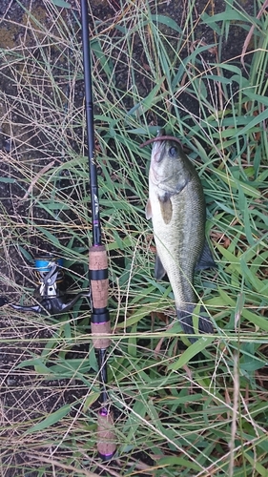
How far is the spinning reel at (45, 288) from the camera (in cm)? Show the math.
Opposite edges: (0, 296), (87, 296)
Actual size: about 14.9 cm
Size in pixels = 87 - 0 = 87 px
Focal length: about 340 px
Depth = focal length * actual size / size in pixels = 340 * 14.9 / 87 = 58.2 cm
